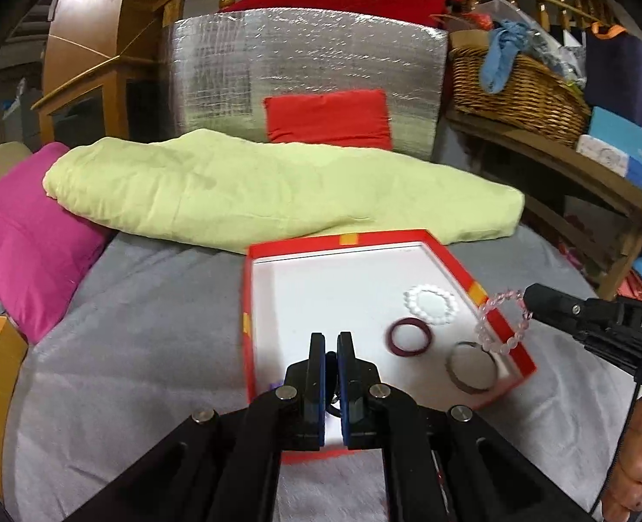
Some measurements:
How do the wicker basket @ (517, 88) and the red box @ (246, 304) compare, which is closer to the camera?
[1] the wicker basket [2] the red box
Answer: [2] the red box
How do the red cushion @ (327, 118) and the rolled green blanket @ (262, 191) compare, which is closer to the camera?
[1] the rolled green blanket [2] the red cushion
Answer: [1] the rolled green blanket
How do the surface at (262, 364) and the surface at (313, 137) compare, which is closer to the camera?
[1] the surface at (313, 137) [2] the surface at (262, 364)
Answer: [2] the surface at (262, 364)
